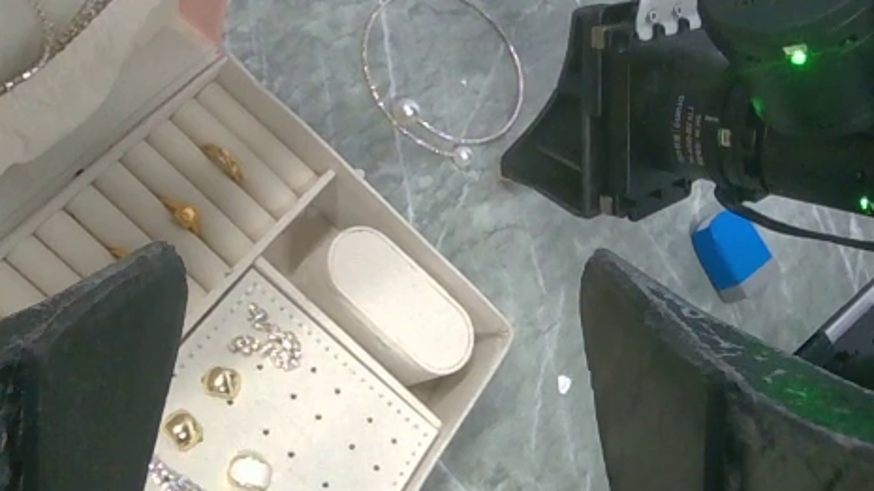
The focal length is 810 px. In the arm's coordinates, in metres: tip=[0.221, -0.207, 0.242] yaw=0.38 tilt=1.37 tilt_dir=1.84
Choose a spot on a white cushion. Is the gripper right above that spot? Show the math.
White cushion: pixel (399, 301)
Going straight down, the gripper lands at: (132, 422)
Gap right in the image ≈ 0.079 m
Gap up in the image ≈ 0.042 m
Image right, in the arm's axes = (cos(yaw), sin(yaw)) = (cos(0.38), sin(0.38)) = (0.929, 0.371)
Image up, in the arm's axes = (-sin(yaw), cos(yaw)) = (-0.371, 0.929)
Move = gap right · image right + gap up · image up = 0.079 · (0.929, 0.371) + 0.042 · (-0.371, 0.929) = (0.058, 0.068) m
Target = tip + move = (0.221, -0.207) + (0.058, 0.068) = (0.279, -0.139) m
Distance to move = √(0.058² + 0.068²) = 0.089 m
Lined up (within 0.02 m)? 0.089 ≥ 0.02, so no
